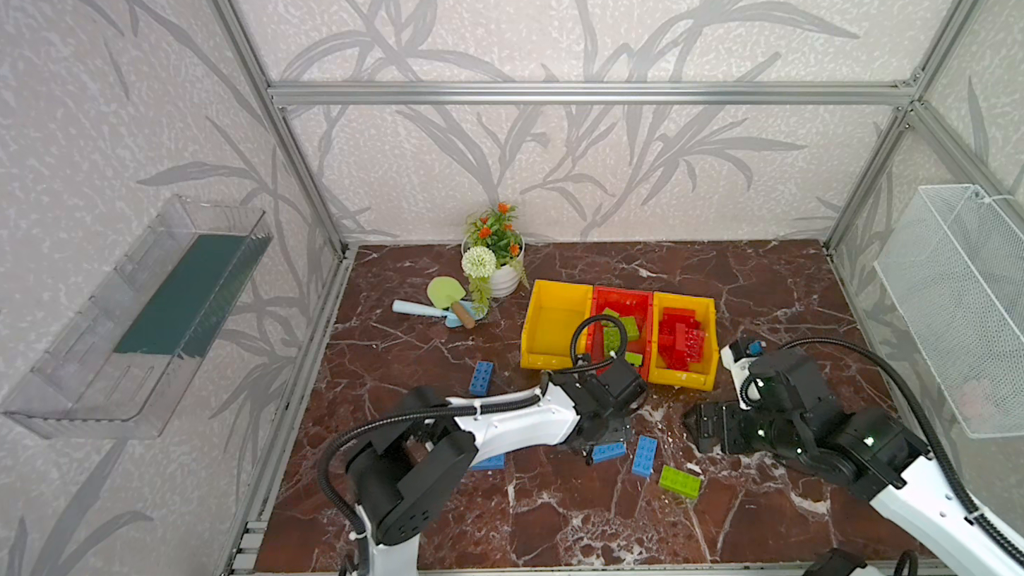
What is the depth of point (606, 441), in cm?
81.1
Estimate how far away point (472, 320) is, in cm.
105.5
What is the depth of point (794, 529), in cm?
82.9
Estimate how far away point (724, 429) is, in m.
0.65
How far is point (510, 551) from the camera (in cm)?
81.0
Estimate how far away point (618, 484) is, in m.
0.88
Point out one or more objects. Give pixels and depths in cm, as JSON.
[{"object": "potted plant orange flowers", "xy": [493, 255], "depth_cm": 101.0}, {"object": "green brick", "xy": [674, 478], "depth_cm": 86.6}, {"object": "blue brick upright", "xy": [642, 465], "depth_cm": 88.1}, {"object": "green toy shovel", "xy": [444, 293], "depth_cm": 113.5}]
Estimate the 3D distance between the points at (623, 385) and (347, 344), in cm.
62.7
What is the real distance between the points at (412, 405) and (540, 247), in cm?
76.5
